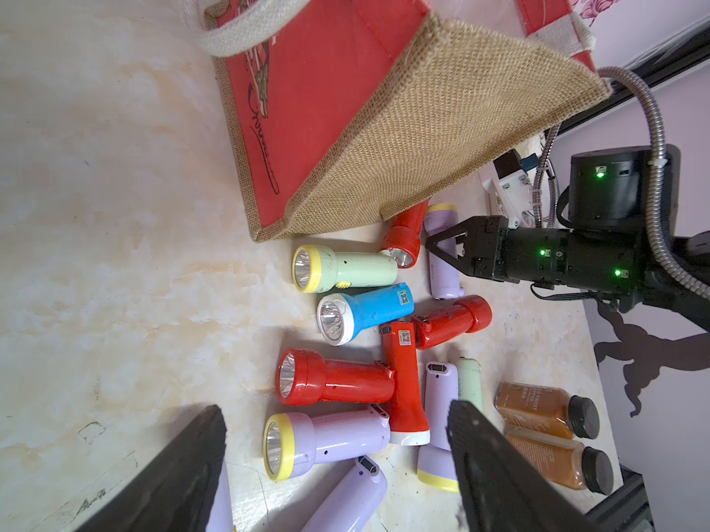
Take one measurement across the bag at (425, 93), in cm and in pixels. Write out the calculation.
True size ≈ 30.9 cm
Edge pixels: (230, 135), (589, 58)
Size in pixels = sqrt((589 - 230)^2 + (135 - 58)^2) = 367 px
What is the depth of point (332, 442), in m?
0.26
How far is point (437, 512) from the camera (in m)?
0.34
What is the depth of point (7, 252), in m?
0.21
